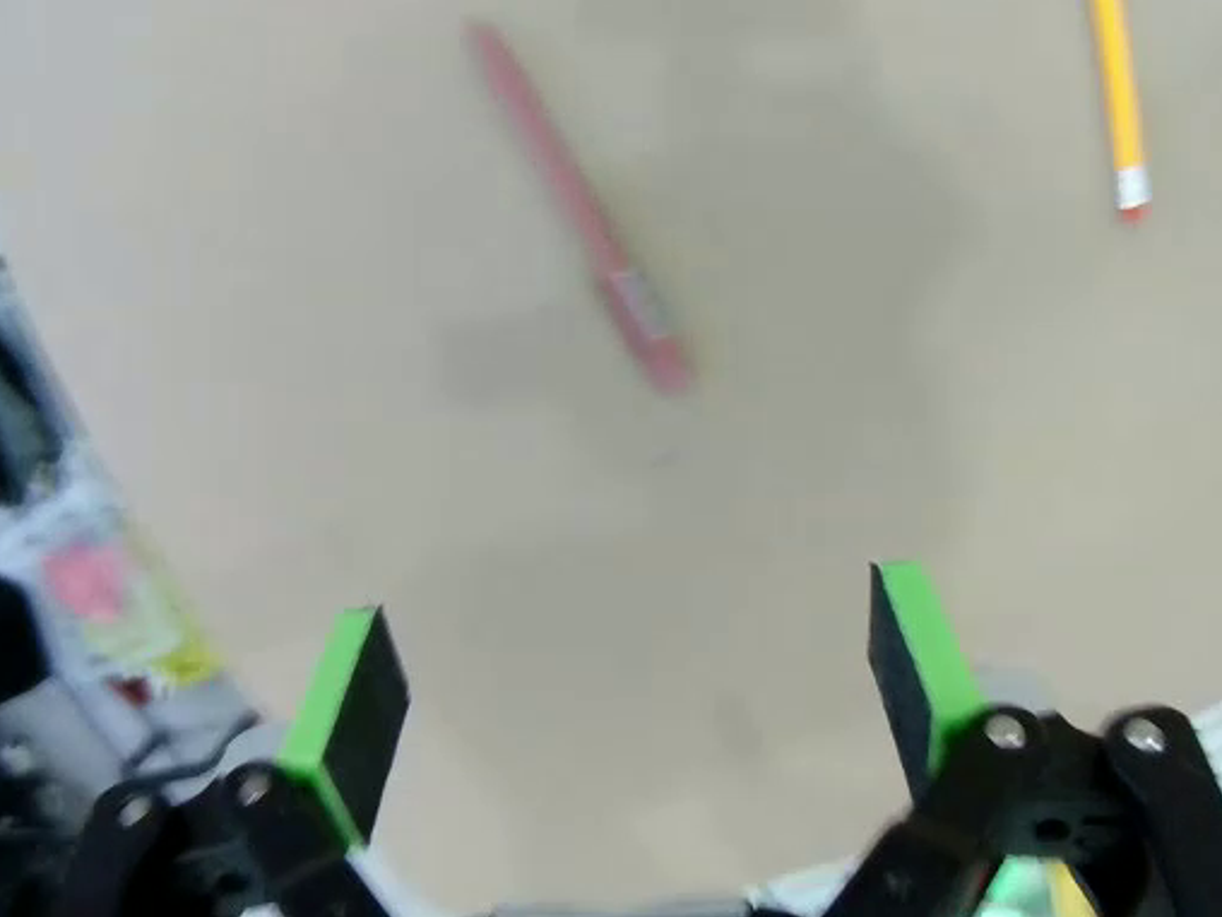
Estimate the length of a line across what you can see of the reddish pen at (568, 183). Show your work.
Physical span: about 14.2 cm
Edges: (484, 24), (678, 390)
Span in the image = sqrt((678 - 484)^2 + (390 - 24)^2) = 414 px
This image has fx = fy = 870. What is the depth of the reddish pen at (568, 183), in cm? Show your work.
Distance = focal length * physical span / span in the image = 870 * 14.2 / 414 = 29.8 cm
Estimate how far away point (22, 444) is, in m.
1.320
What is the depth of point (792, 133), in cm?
27.1
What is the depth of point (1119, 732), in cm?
8.8
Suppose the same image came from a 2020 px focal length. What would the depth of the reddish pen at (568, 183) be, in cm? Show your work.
Distance = focal length * physical span / span in the image = 2020 * 14.2 / 414 = 69.3 cm
